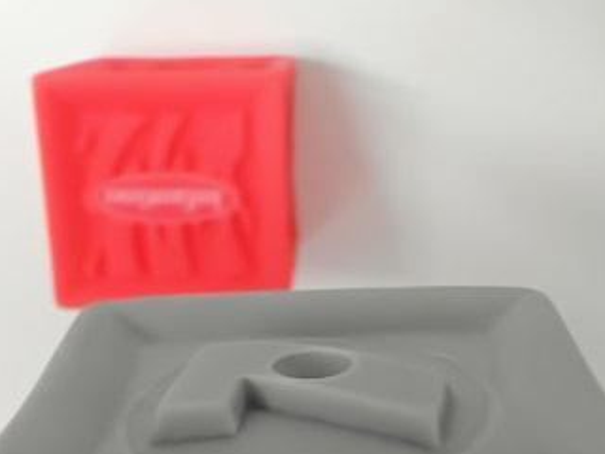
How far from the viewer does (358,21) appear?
0.850 feet

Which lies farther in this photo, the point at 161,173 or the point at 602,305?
the point at 602,305

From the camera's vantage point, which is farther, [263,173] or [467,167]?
[467,167]

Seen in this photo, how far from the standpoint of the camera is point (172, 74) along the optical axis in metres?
0.22

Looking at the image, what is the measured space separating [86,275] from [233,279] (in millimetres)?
34

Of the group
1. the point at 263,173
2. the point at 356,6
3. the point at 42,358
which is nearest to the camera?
the point at 263,173

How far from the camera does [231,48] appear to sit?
0.860 ft

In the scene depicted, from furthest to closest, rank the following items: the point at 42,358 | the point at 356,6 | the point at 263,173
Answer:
the point at 42,358 > the point at 356,6 > the point at 263,173

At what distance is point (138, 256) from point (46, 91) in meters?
0.04

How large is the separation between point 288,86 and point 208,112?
2.0cm

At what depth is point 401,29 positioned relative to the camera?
259 millimetres

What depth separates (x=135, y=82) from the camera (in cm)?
21.6

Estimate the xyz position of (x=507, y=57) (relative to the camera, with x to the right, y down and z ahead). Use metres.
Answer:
(0.055, -0.045, 0.259)

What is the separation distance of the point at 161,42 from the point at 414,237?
8.7 cm

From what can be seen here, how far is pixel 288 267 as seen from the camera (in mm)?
221

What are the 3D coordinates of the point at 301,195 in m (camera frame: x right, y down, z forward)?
(0.000, -0.009, 0.269)

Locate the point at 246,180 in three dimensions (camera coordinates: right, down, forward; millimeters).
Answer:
(-13, -10, 217)

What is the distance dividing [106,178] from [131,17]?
2.43 inches

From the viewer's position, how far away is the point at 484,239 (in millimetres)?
270

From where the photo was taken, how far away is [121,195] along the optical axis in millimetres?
219

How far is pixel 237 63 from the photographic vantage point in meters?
0.25

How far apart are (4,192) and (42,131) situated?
0.06 meters

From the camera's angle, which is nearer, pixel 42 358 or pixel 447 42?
pixel 447 42
